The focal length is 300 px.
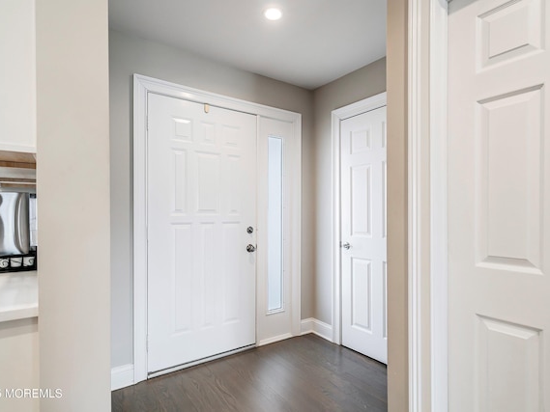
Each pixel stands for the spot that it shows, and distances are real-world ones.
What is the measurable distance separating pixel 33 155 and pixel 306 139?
248 cm

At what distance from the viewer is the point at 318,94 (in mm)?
3134

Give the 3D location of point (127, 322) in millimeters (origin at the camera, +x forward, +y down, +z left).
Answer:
(2140, 833, 1052)

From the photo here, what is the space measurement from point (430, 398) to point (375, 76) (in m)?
2.35

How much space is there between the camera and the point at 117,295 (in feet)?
6.93

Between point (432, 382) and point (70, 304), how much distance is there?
1.33 m

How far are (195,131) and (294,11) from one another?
44.7 inches

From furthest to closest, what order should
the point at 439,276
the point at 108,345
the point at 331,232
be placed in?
the point at 331,232
the point at 439,276
the point at 108,345

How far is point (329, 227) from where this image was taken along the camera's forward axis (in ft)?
9.81

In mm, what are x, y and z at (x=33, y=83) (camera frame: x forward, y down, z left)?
(908, -370, 729)

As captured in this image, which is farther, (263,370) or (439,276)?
(263,370)

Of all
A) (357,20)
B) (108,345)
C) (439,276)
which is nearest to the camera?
(108,345)

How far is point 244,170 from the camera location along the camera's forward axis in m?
2.69

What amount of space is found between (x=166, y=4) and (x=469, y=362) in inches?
94.5

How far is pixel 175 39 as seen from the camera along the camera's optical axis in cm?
222

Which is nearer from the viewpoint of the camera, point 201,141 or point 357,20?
point 357,20

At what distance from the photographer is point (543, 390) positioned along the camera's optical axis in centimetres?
96

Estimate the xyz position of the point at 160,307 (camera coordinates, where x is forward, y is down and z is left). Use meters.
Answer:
(2.28, 0.77, 0.86)

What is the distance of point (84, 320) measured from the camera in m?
0.95

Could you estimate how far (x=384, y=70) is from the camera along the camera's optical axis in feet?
8.20

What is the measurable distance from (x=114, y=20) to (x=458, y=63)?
2072mm

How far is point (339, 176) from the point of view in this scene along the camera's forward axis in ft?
9.44
